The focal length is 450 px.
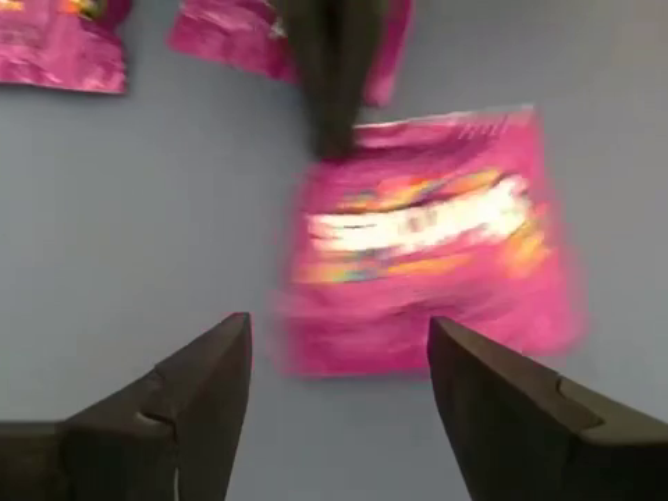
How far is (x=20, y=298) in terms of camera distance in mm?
125

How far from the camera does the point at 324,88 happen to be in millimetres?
124

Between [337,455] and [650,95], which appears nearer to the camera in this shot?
[337,455]

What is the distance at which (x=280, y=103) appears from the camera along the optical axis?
13.9 centimetres

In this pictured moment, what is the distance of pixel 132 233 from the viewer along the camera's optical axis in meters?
0.130

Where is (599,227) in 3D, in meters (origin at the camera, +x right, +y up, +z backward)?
(0.078, 0.007, -0.139)

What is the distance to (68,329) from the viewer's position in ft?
0.410

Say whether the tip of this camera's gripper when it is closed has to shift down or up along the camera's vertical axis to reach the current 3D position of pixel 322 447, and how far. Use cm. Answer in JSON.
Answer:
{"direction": "down", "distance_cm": 3.5}

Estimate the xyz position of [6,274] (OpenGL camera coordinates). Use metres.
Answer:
(-0.096, -0.007, -0.126)

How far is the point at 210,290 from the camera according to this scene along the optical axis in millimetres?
129

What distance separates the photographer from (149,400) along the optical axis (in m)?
0.062

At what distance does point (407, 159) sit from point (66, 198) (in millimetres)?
103

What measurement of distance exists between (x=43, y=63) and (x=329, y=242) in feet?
0.329

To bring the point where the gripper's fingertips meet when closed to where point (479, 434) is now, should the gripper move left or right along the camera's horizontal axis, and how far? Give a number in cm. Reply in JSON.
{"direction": "right", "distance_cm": 2.3}

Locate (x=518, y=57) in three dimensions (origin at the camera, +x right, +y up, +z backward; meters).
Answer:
(0.058, 0.061, -0.147)

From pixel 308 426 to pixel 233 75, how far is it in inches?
4.22

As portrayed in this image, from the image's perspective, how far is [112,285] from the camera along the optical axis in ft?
0.419

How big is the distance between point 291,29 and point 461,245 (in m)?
0.076

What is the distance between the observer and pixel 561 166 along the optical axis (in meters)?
0.142

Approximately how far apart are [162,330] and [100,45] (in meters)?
0.088

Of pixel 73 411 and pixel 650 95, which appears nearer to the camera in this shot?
pixel 73 411

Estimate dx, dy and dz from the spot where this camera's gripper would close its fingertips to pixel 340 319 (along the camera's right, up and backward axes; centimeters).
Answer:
(-0.1, -0.1, -1.9)

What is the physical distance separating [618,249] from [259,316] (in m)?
0.107

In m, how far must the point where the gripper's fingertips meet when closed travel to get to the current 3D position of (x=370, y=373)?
0.025
